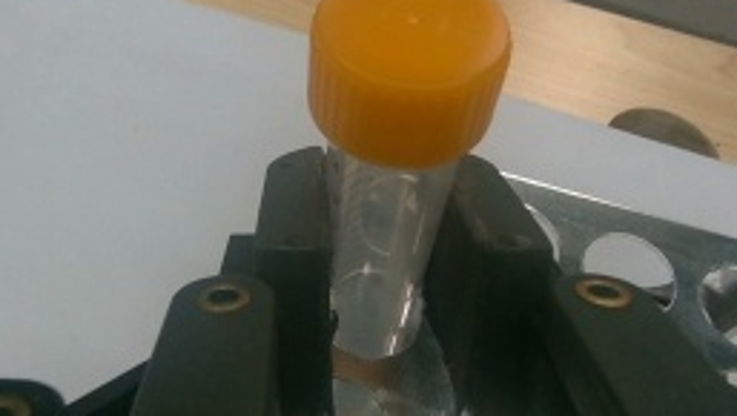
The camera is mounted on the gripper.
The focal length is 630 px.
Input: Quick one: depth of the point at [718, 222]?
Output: Approx. 233 mm
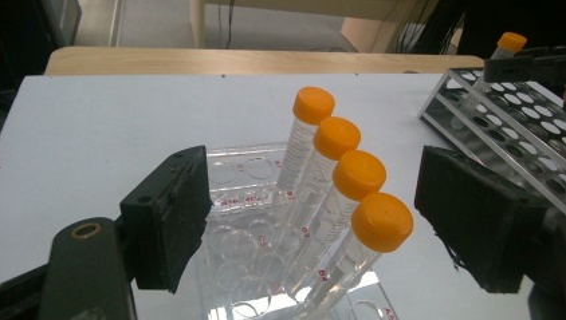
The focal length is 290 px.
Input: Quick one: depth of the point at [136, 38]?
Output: Approx. 1685 mm
